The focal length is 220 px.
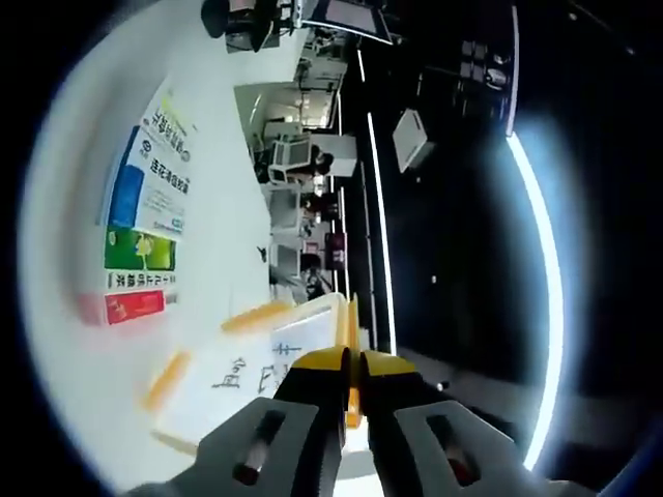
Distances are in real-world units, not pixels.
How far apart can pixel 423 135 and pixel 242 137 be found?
292.6 cm

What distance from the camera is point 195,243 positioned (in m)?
0.328

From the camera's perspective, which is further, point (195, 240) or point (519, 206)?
point (519, 206)

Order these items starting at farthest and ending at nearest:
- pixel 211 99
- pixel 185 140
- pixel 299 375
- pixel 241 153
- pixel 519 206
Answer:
pixel 519 206, pixel 241 153, pixel 211 99, pixel 185 140, pixel 299 375

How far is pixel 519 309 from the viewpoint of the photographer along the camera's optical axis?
1685 millimetres

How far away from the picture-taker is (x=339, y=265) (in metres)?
3.570

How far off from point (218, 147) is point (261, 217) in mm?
586

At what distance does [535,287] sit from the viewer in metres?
1.508

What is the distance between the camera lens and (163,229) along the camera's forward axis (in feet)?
0.512

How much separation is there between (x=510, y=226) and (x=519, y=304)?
78.6 centimetres

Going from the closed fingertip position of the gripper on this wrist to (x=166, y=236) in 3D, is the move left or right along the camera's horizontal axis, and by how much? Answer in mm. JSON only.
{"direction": "left", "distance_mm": 199}

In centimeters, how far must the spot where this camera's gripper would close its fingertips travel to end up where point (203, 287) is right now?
38.2

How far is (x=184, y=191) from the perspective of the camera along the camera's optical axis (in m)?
0.192

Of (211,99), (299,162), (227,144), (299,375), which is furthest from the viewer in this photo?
(299,162)

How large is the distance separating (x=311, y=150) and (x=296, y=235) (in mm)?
1322

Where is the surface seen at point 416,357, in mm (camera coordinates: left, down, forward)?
(-1172, 1895, 3635)

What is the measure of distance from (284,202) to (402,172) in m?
2.391

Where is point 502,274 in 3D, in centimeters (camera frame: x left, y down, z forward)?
(-155.5, 21.2, 191.5)

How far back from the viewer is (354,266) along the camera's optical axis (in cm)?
562.4

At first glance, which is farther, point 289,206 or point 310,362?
point 289,206

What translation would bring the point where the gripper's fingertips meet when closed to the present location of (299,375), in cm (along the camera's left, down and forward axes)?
(3.3, -0.5, -4.7)

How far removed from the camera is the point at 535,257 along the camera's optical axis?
1508mm

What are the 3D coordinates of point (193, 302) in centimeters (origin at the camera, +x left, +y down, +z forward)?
(28.0, 8.5, 30.8)

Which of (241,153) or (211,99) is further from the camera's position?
(241,153)

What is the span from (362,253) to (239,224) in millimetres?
5006

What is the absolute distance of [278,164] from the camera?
255.9cm

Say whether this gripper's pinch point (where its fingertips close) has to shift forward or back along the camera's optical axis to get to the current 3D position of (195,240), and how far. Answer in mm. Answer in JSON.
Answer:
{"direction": "forward", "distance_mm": 201}
